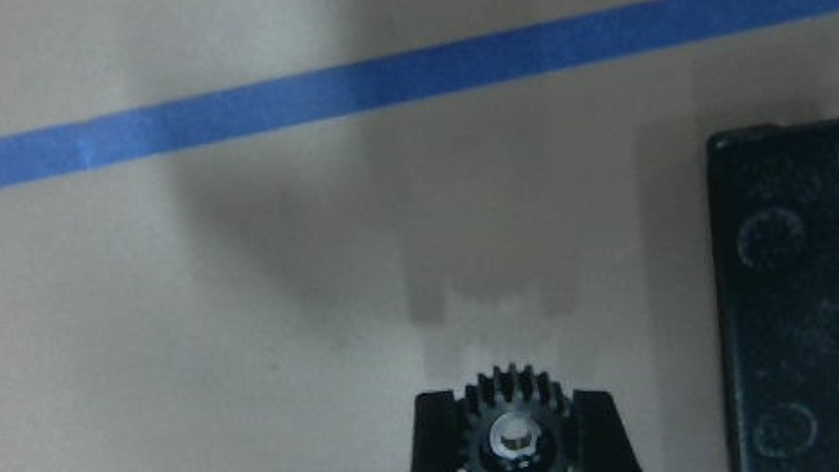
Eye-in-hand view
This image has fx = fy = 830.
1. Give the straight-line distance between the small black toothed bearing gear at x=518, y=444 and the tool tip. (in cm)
0.7 cm.
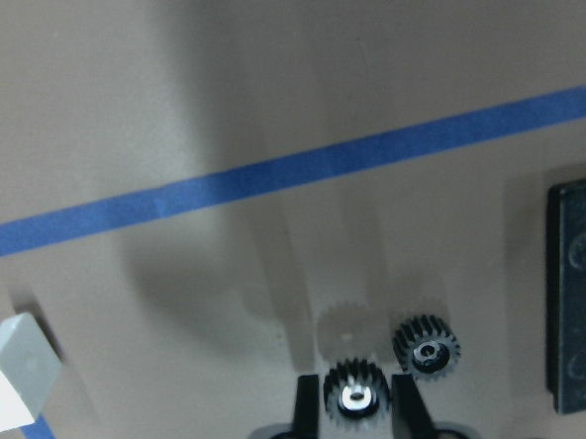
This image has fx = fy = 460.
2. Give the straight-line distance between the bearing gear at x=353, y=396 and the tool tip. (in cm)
0.2 cm.
